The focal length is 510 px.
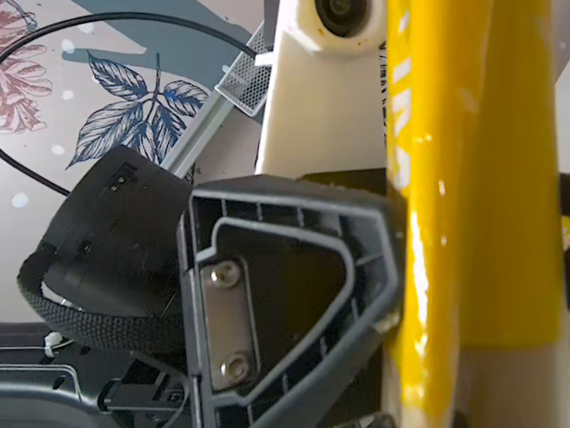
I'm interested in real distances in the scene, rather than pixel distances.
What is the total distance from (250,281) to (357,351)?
4.4 cm

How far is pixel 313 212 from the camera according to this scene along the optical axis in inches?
4.41

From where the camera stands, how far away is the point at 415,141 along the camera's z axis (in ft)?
0.248

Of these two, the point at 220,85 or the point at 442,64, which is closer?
the point at 442,64

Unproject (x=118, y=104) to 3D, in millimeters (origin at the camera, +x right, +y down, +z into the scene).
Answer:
(-197, -133, 704)

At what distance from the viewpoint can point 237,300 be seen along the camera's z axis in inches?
5.59

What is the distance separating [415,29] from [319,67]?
97 mm

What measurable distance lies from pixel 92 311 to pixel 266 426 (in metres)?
0.129

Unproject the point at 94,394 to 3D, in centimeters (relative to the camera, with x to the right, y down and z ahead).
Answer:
(-8.8, 8.1, 30.1)

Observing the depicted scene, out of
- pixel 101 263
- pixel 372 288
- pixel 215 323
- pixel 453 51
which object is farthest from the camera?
pixel 101 263

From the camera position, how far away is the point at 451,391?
0.244 feet

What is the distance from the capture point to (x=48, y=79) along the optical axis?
697 millimetres

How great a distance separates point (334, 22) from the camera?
0.168 meters

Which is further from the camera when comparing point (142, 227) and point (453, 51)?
point (142, 227)

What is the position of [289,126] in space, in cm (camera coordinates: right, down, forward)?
(0.3, -2.7, 17.1)

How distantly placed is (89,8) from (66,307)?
0.543 meters

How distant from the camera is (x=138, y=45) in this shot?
69.2 centimetres

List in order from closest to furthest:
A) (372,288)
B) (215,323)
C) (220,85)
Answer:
(372,288)
(215,323)
(220,85)

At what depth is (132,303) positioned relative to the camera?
0.742 feet

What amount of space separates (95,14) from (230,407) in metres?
0.634

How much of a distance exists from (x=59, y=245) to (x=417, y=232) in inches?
7.00

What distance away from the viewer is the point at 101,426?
30.1 cm

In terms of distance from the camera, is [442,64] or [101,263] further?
[101,263]
